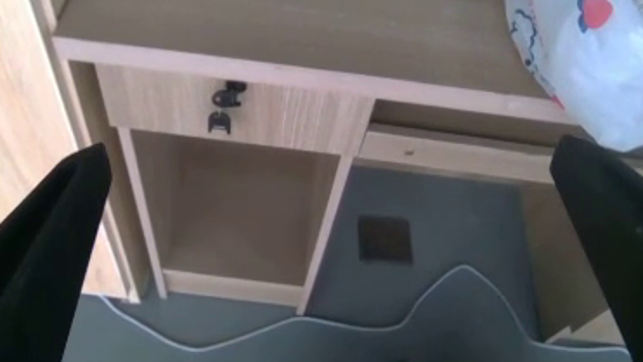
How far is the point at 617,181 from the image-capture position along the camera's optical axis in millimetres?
116

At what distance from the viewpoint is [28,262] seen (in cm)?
8.8

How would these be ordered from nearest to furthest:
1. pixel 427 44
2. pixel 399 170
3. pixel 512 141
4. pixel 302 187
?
pixel 427 44 → pixel 512 141 → pixel 302 187 → pixel 399 170

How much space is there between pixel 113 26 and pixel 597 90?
42.2 centimetres

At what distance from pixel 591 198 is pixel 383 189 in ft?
3.748

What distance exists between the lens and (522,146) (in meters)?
0.633

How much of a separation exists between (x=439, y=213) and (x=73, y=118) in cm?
85.7

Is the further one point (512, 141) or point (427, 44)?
point (512, 141)

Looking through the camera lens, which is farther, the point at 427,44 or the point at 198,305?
the point at 198,305

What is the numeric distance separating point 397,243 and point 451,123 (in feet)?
1.976

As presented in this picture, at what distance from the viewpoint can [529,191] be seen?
126.2cm

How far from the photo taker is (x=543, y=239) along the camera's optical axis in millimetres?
1161

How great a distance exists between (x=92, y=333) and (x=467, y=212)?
2.665 feet

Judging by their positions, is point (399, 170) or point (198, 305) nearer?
point (198, 305)

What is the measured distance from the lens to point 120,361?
98.8 cm

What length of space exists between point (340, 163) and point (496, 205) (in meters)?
0.709

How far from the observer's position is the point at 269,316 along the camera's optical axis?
1.072 metres

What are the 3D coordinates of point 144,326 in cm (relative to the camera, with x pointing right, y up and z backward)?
(-33.2, -27.4, -102.6)

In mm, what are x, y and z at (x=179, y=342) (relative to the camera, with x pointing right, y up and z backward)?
(-264, -300, -1020)

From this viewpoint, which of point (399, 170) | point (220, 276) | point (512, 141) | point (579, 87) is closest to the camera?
point (579, 87)

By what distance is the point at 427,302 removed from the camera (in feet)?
3.711

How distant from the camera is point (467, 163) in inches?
25.42

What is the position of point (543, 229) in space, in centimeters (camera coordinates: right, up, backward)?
(44.4, -9.9, -116.7)
